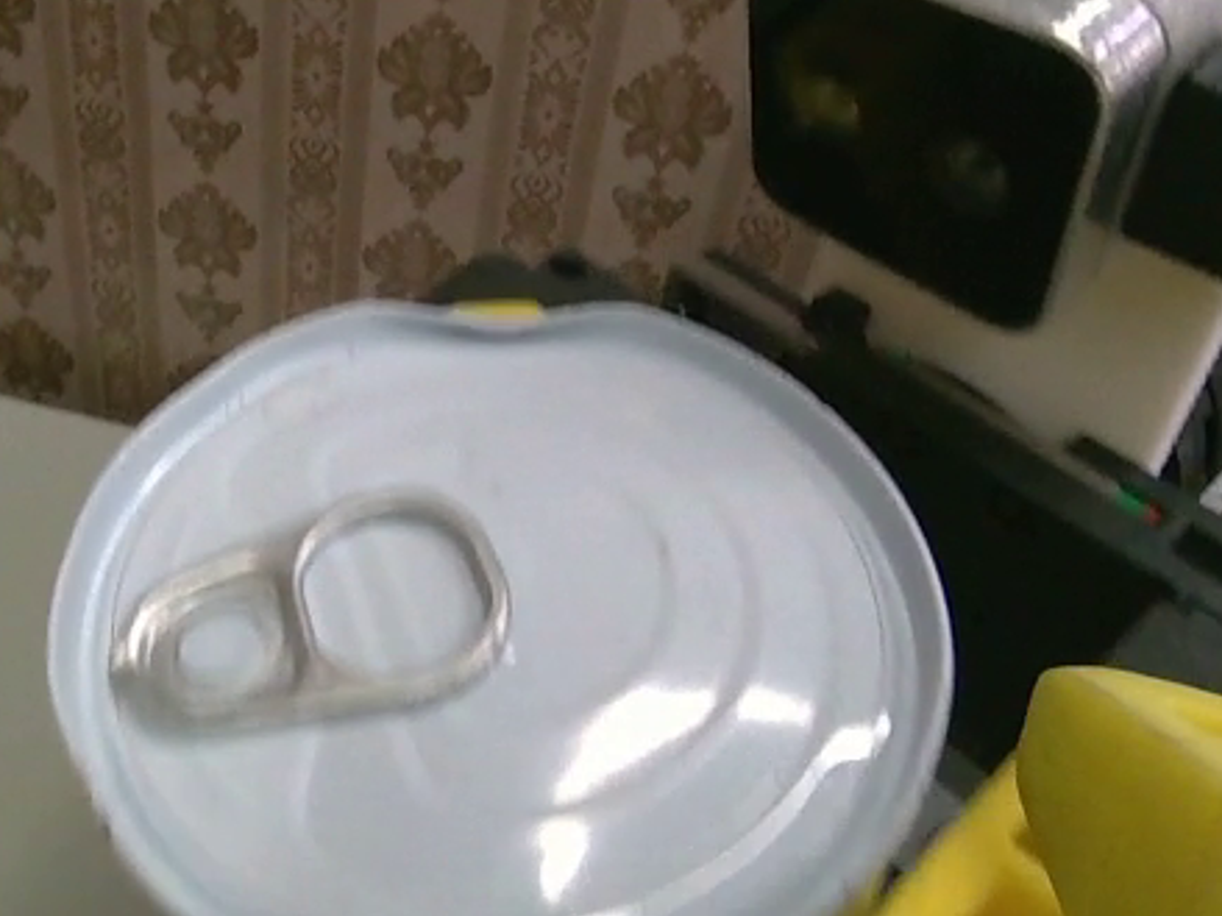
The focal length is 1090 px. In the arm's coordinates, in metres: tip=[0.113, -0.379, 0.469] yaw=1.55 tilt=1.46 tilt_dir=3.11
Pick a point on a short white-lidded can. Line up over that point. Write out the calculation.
Short white-lidded can: at (619, 811)
Going straight down, the gripper lands at: (478, 735)
Gap right in the picture ≈ 0.009 m
Gap up in the picture ≈ -0.011 m
Picture right, in the arm's axes = (cos(yaw), sin(yaw)) = (cos(1.55), sin(1.55)) = (0.021, 1.000)
Picture up, in the arm's axes = (-sin(yaw), cos(yaw)) = (-1.000, 0.021)
Move = gap right · picture right + gap up · picture up = 0.009 · (0.021, 1.000) + (-0.011) · (-1.000, 0.021) = (0.011, 0.009) m
Goal = tip + move = (0.113, -0.379) + (0.011, 0.009) = (0.124, -0.370) m
Length of the move = √(0.011² + 0.009²) = 0.014 m
Already lined up (within 0.02 m)? 0.014 < 0.02, so yes
